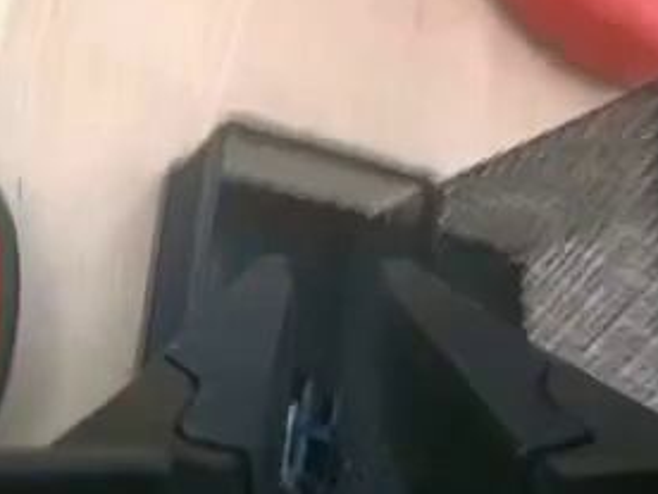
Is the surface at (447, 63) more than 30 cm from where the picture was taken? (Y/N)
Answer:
N
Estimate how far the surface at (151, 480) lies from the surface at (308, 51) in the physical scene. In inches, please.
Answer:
~7.2 in
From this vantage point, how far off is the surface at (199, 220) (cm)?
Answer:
Depth: 16.1 cm.
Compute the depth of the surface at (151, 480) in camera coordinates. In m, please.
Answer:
That's 0.040 m.
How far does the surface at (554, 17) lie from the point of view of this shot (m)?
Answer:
It's 0.245 m away.
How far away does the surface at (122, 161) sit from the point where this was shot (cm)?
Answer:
Maybe 17.8 cm.
